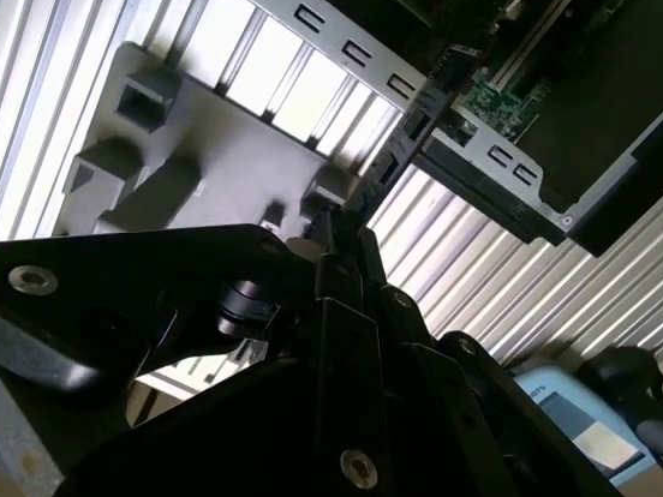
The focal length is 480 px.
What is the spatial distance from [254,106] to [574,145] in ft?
0.724

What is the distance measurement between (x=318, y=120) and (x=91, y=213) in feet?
0.658

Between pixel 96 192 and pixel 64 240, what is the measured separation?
33.7 cm

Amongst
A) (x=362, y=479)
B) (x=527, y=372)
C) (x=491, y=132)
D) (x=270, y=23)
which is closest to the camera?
(x=362, y=479)

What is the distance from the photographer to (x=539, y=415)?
0.100 meters

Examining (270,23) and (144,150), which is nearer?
(270,23)

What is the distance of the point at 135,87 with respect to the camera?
12.39 inches

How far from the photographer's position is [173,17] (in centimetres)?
33.2

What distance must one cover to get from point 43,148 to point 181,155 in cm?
11.1

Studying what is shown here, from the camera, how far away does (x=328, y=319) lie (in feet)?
0.302

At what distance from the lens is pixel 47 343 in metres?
0.062

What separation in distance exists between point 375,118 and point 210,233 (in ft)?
0.931

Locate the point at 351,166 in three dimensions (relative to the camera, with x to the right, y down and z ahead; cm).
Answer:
(1.6, -6.6, 38.2)

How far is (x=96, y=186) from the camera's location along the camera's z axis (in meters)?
0.378

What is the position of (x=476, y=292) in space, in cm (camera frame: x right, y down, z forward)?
(13.2, 4.0, 43.3)

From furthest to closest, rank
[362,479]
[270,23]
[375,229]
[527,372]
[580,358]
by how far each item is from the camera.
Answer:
[580,358] > [527,372] > [375,229] > [270,23] > [362,479]

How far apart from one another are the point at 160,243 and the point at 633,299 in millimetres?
476

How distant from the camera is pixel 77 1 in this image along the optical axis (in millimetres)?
327

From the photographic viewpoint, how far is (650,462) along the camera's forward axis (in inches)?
19.30

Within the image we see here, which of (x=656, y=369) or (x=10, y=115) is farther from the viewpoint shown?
(x=656, y=369)

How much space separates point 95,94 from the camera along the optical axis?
13.96 inches

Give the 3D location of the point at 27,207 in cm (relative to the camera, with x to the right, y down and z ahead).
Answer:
(-25.5, -3.5, 39.4)

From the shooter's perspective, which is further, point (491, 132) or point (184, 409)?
point (491, 132)
